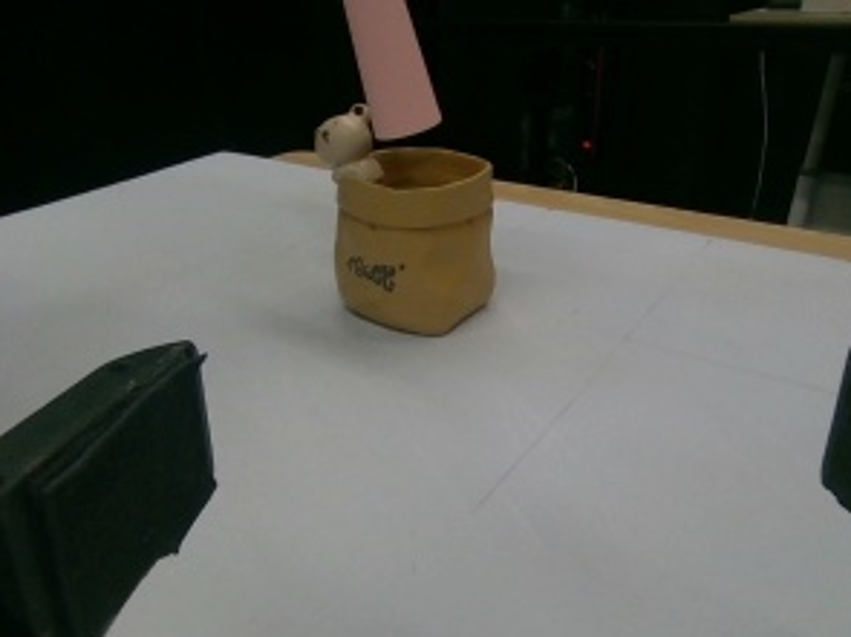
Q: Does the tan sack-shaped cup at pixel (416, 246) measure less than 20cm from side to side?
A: yep
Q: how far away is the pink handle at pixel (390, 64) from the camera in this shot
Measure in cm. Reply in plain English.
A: I'd say 25.9cm.
